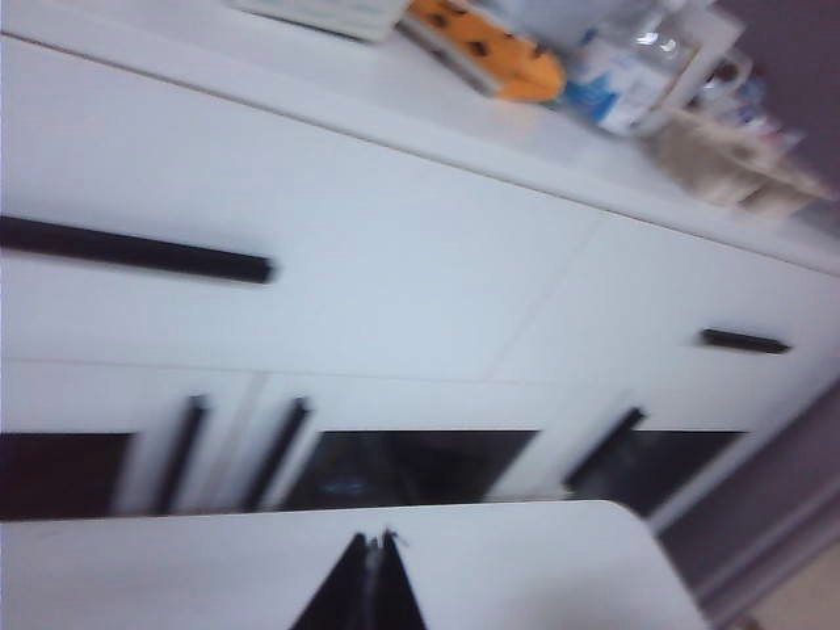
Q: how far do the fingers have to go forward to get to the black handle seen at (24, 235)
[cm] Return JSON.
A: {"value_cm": 20.6}
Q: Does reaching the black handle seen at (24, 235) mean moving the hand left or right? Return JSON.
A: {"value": "left"}
